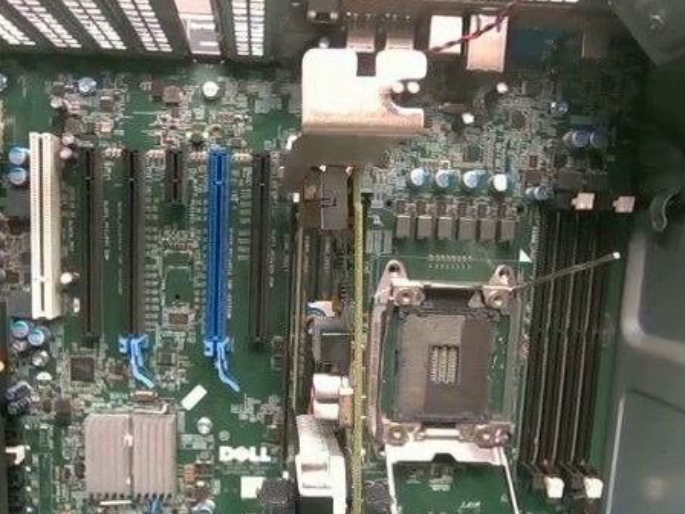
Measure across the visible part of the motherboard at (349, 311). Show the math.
Actual span ≈ 30.6 cm
Edge pixels: (9, 328), (618, 298)
Span in the image = √((618 − 9)² + (328 − 298)²) = 610 px
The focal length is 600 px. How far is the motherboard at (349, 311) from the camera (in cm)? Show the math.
Distance from the camera = focal length × actual span / span in the image = 600 × 30.6 / 610 = 30.1 cm
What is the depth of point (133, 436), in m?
0.298
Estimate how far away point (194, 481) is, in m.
0.310
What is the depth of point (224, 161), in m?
0.280
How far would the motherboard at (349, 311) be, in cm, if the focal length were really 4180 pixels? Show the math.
Distance from the camera = focal length × actual span / span in the image = 4180 × 30.6 / 610 = 209.7 cm
